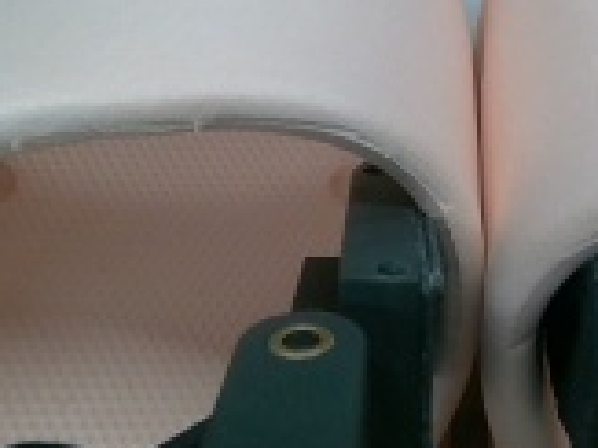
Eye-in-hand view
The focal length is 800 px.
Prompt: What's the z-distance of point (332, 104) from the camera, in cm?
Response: 9.0 cm

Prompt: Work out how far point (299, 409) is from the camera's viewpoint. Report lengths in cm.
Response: 6.3 cm

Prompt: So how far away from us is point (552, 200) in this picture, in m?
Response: 0.084 m

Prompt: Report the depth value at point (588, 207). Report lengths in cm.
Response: 8.0 cm

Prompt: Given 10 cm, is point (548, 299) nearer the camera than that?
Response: Yes

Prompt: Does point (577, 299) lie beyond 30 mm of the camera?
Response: Yes

